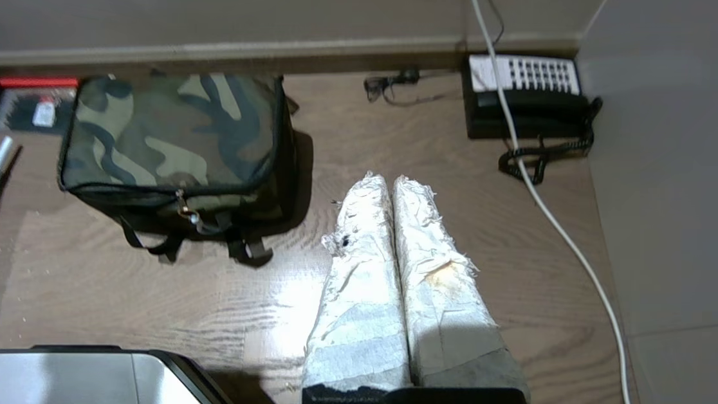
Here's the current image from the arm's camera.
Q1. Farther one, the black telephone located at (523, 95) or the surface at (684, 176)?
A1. the black telephone located at (523, 95)

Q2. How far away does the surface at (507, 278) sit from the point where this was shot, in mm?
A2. approximately 678 millimetres

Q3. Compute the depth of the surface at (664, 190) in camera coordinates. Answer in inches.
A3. approximately 21.9 inches

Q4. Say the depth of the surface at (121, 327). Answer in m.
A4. approximately 0.668 metres

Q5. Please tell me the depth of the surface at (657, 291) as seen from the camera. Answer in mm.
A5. approximately 567 millimetres

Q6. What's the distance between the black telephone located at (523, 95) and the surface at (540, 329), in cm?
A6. approximately 38.8 centimetres

